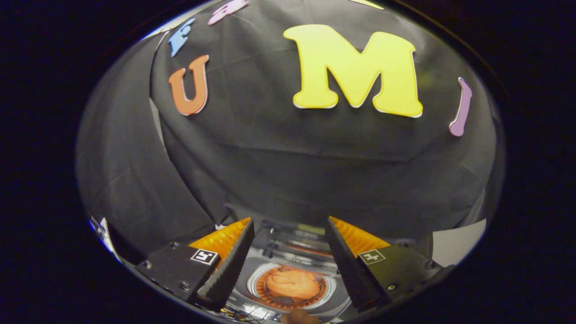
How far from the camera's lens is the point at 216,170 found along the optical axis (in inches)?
27.48

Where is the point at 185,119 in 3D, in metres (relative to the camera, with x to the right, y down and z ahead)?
(-0.542, -0.253, 0.552)

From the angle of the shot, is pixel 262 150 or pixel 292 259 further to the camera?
pixel 262 150

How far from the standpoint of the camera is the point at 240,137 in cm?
51.4

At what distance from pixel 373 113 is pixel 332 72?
163 mm

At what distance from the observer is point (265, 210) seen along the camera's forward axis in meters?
0.81

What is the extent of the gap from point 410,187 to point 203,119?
907 millimetres

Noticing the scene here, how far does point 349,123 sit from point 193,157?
79.7 centimetres

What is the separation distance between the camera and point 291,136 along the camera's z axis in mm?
448

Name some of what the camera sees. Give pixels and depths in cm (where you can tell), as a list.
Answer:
- black cloth wall [288,170]: 55.0 cm
- raised lid [297,243]
- person [299,317]
- small grey washing machine [265,258]: 31.0 cm

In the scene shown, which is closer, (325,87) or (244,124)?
(325,87)

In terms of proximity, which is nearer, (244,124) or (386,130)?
(386,130)

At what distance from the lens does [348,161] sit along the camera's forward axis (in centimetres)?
44.2

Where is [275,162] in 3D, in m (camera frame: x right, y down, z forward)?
(-0.063, -0.003, 0.543)

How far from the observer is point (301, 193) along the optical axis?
2.010ft

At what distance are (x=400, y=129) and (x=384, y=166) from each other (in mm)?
151

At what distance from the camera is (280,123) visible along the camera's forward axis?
43.2 centimetres

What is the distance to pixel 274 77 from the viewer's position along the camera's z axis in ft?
1.11
